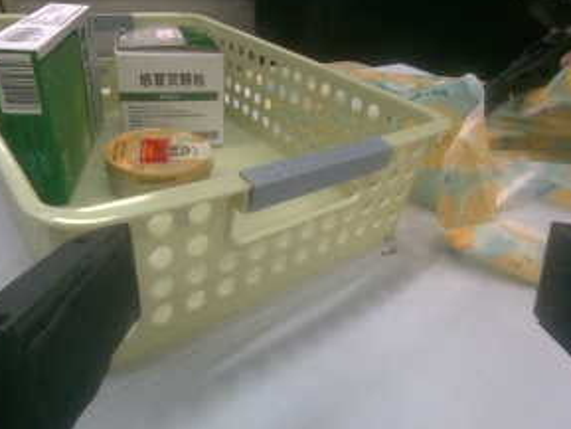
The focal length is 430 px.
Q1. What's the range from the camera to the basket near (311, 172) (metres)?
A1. 0.166 m

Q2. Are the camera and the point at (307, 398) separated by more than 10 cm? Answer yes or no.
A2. Yes

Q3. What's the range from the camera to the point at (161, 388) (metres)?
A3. 0.172 m

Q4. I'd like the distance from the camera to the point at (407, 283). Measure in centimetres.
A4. 24.1 cm

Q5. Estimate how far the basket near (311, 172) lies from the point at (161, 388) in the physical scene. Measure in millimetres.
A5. 105 mm

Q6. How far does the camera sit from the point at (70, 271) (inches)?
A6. 2.7 in

